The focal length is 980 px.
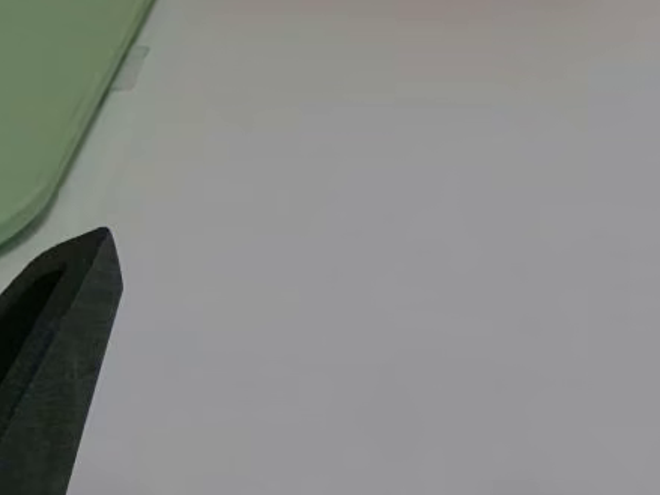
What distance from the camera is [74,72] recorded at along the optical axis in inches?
14.02

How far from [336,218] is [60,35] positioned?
146 millimetres

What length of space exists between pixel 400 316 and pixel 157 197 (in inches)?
3.49

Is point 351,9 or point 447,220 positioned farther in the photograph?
point 351,9

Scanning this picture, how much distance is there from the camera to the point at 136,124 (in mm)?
335

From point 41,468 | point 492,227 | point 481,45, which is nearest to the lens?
point 41,468

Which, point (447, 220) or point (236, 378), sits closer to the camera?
point (236, 378)

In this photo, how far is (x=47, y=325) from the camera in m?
0.10

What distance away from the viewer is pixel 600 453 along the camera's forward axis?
0.23 meters

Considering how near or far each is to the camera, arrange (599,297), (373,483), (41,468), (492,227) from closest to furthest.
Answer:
(41,468) → (373,483) → (599,297) → (492,227)

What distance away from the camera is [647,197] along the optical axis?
1.008 feet

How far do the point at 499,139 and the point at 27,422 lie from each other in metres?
0.26

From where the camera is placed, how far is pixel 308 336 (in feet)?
0.85

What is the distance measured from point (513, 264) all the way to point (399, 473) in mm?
83

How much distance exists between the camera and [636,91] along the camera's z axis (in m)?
0.36

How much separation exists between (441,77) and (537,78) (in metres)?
0.04

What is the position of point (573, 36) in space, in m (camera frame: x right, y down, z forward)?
(0.098, -0.084, 0.387)

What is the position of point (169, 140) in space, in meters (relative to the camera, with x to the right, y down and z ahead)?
(-0.052, -0.035, 0.329)

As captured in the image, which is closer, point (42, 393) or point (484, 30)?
point (42, 393)

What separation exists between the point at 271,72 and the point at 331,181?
0.227 feet

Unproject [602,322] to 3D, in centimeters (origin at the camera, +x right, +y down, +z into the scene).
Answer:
(7.5, 2.1, 26.3)

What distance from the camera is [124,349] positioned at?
25.6 cm

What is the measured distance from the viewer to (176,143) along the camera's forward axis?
32.7cm
